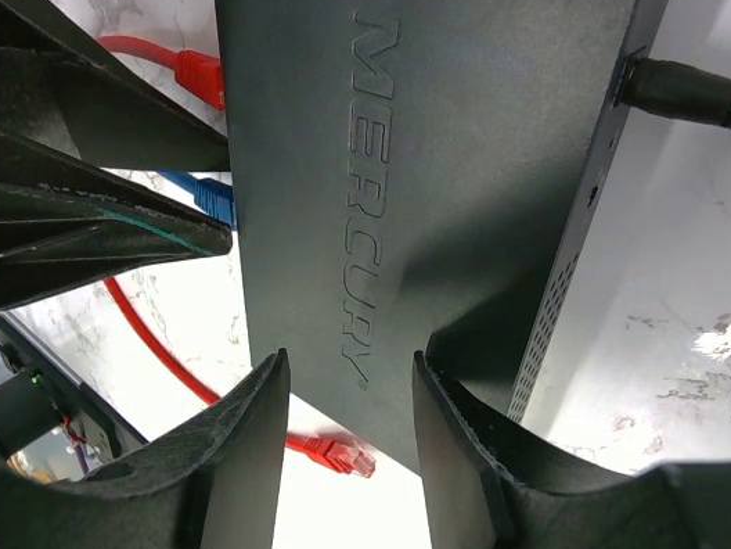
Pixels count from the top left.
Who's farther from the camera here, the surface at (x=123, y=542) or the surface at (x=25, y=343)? the surface at (x=25, y=343)
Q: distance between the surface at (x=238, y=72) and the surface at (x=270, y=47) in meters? ~0.015 m
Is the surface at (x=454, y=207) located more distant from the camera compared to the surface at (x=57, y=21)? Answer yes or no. no
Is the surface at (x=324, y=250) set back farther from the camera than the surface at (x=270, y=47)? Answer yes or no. yes
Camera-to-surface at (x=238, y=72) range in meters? ~0.143 m
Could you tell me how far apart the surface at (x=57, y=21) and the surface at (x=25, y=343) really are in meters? ~0.455 m
